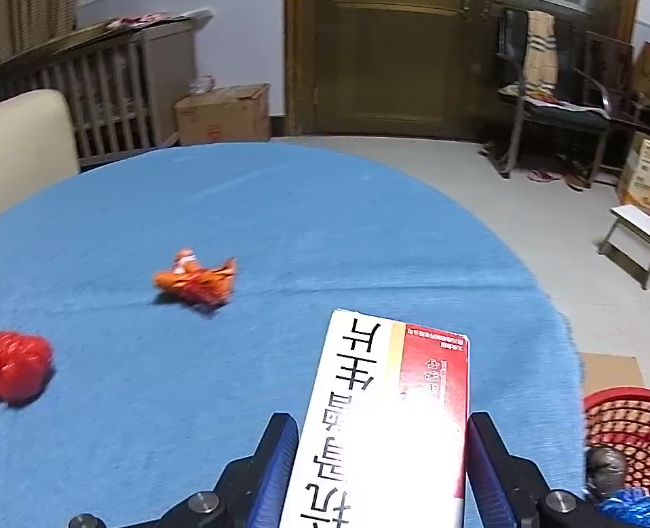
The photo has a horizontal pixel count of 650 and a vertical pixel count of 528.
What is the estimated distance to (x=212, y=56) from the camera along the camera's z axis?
232.9 cm

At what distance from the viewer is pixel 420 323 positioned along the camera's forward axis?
0.33 m

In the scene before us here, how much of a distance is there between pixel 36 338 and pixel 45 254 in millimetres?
225

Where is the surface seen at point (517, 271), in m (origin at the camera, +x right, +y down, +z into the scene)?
(0.193, 0.004, 0.389)

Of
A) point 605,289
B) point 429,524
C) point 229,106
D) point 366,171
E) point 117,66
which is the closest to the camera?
point 429,524

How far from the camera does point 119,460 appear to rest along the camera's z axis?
0.767ft

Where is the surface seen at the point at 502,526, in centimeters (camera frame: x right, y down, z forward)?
(3.5, 5.3, 6.6)

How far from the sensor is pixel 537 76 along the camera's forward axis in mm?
2087

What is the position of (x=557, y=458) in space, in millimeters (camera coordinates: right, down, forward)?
(150, 124, 218)

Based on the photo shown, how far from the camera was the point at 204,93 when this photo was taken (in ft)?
7.44

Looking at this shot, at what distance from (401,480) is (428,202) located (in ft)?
1.48

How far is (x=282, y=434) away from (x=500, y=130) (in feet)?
9.45

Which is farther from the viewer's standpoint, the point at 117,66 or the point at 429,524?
the point at 117,66

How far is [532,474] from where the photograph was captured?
0.07m

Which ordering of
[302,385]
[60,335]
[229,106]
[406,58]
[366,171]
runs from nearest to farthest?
[302,385] < [60,335] < [366,171] < [229,106] < [406,58]

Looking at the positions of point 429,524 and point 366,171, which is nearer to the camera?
point 429,524

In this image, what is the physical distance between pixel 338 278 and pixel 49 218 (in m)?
0.48

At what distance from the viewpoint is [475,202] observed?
6.104 feet

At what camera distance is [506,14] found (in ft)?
6.56

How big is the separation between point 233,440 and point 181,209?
348 millimetres

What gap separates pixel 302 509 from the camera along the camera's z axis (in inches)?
3.46

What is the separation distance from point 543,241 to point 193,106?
1862mm
